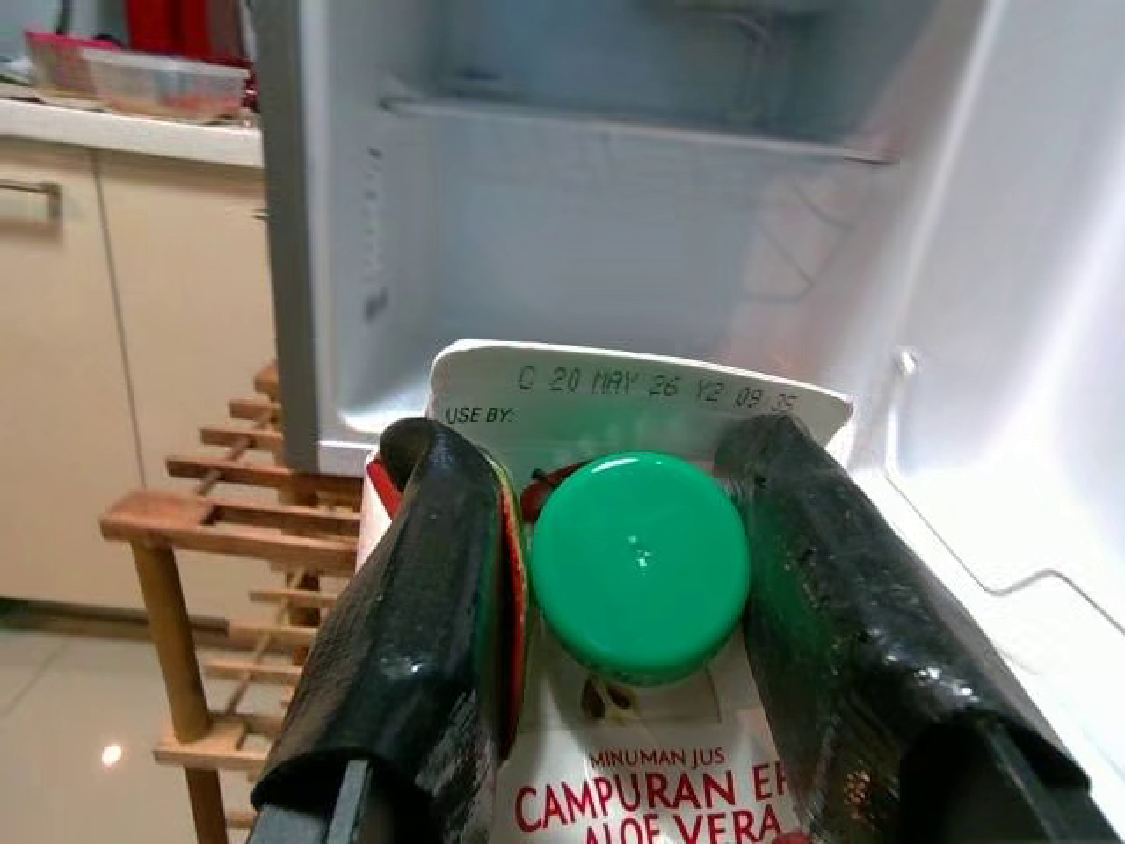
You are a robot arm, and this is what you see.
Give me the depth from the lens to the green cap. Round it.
8 cm.

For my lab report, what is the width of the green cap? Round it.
3 cm.

